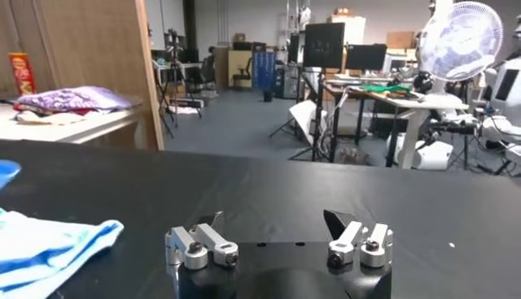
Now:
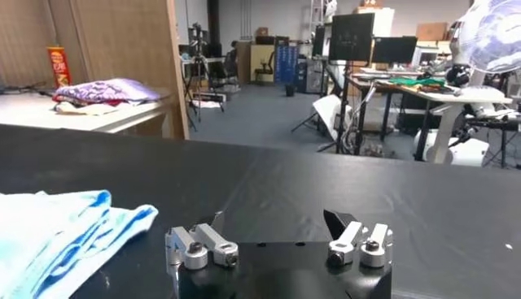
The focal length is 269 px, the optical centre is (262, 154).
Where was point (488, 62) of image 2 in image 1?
[448, 71]
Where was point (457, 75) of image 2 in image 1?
[423, 81]
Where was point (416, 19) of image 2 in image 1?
[385, 28]
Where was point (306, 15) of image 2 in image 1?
[282, 22]
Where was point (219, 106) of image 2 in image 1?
[196, 111]
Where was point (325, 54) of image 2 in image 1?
[299, 61]
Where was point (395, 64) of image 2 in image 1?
[367, 71]
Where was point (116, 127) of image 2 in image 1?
[84, 137]
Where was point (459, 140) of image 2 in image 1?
[425, 144]
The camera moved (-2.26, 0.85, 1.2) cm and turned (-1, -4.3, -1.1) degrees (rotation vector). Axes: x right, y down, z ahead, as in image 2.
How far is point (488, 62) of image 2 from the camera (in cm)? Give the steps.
In image 1: (448, 71)
Lens distortion: small
Without the rotation = (448, 71) rotated by (1, 4.3, 1.1) degrees = (482, 65)
Shift in x = 482 - 488 = -6 px, too small to triangulate
Depth ≈ 119.5 cm
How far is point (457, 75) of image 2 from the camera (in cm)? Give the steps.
In image 1: (423, 81)
Lens distortion: small
Without the rotation = (423, 81) rotated by (1, 4.3, 1.1) degrees = (454, 76)
Shift in x = 454 - 457 = -3 px, too small to triangulate
Depth ≈ 218.7 cm
